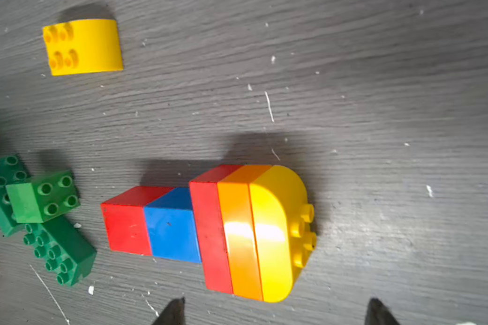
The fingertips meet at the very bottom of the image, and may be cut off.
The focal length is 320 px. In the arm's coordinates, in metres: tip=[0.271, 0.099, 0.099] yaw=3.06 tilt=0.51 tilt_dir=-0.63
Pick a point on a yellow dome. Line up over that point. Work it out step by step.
Yellow dome: pixel (280, 233)
Going straight down, the gripper lands at: (353, 203)
Gap right in the picture ≈ -0.025 m
Gap up in the picture ≈ -0.004 m
Picture right, in the arm's axes = (cos(yaw), sin(yaw)) = (cos(3.06), sin(3.06)) = (-0.997, 0.082)
Picture up, in the arm's axes = (-sin(yaw), cos(yaw)) = (-0.082, -0.997)
Move = gap right · picture right + gap up · picture up = -0.025 · (-0.997, 0.082) + (-0.004) · (-0.082, -0.997) = (0.025, 0.002) m
Goal = tip + move = (0.271, 0.099) + (0.025, 0.002) = (0.296, 0.101) m
Length of the move = √(0.025² + 0.002²) = 0.025 m
Lined up before moving (within 0.02 m)? 0.025 ≥ 0.02, so no
